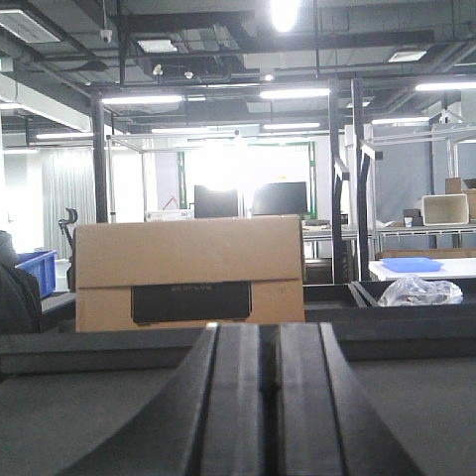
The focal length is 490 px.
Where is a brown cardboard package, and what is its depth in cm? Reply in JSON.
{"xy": [181, 273], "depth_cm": 102.0}
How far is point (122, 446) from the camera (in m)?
0.071
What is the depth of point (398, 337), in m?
0.986
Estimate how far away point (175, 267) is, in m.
1.020
